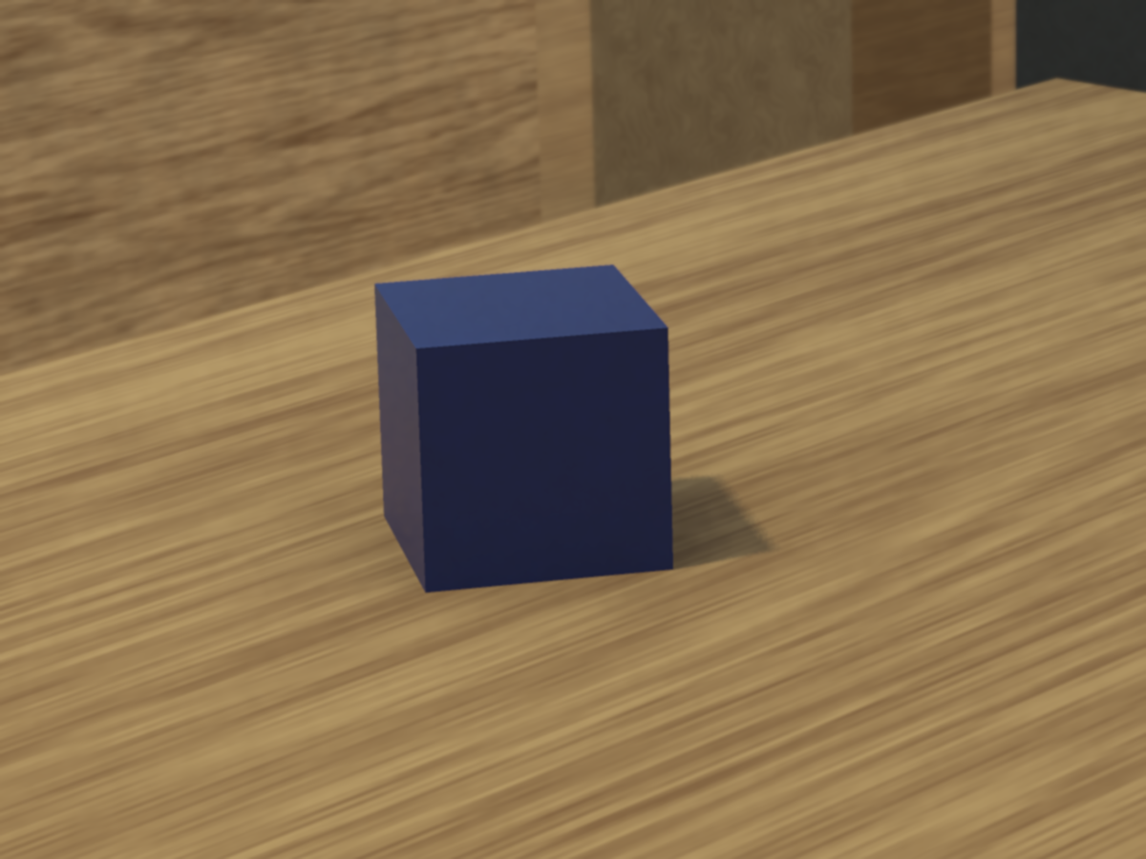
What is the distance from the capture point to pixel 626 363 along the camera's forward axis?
2.065 feet

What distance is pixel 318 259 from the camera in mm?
1854

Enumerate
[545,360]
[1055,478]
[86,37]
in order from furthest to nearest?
[86,37] → [1055,478] → [545,360]

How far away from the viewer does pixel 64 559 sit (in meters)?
0.653

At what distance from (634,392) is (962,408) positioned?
0.335 ft

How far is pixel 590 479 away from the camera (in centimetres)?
63.4

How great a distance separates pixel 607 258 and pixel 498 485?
0.192 metres

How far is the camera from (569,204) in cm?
353.0

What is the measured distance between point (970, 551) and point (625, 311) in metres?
0.064

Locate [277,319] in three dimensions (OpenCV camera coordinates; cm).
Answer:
(-5.5, -2.0, 78.2)

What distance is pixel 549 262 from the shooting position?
815mm

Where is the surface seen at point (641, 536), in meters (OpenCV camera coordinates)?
(0.010, 0.016, 0.638)

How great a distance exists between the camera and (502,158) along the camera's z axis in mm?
1926

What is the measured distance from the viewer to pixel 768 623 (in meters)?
0.617

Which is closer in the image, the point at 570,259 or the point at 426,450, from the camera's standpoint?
the point at 426,450

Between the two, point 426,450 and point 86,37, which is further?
point 86,37

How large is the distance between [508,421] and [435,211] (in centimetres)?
127.7
